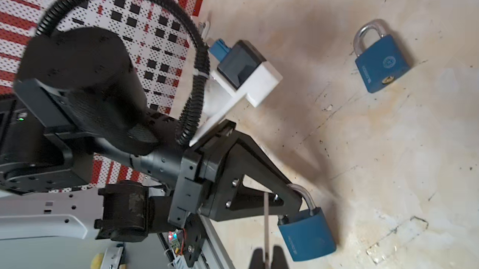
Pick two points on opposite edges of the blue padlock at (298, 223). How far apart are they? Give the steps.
True size ≈ 4.3 cm
Endpoints: (279, 231), (323, 213)
Apparent size = √((323 − 279)² + (231 − 213)²) = 48 px
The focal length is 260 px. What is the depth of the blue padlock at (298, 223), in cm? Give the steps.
Depth = focal length × true size / apparent size = 260 × 4.3 / 48 = 23.3 cm
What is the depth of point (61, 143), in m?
0.207
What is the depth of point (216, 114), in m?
0.211
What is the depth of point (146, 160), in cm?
22.3
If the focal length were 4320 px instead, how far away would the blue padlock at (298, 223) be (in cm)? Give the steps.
Depth = focal length × true size / apparent size = 4320 × 4.3 / 48 = 387.0 cm
